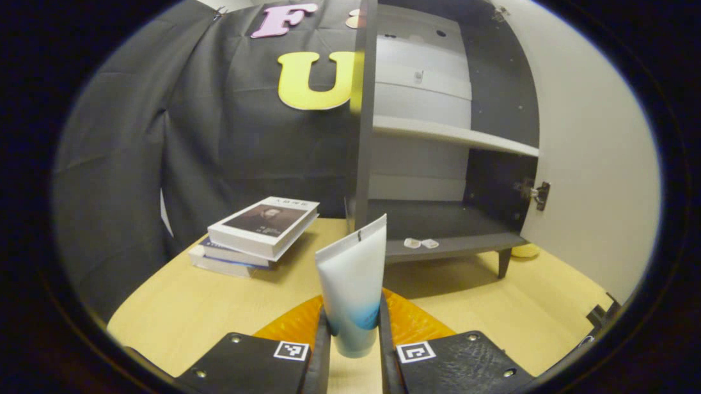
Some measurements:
how much behind the spot at (408, 89) is the spot at (283, 113)
0.208 m
Which is nearest the camera out of the spot at (357, 342) and the spot at (280, 194)?
the spot at (357, 342)
I need the actual distance from the grey cabinet at (446, 156) to the white tube at (352, 284), not the on-screen one.
0.345 m
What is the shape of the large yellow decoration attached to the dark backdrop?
It is shaped like the letter U.
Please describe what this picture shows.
A gripper holds a white and blue tube above a light wood-coloured surface, with stacked books on the left and an open dark cabinet on the right.
What's the depth to the grey cabinet at (446, 156)?
0.350 m
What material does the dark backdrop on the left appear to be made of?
Black fabric
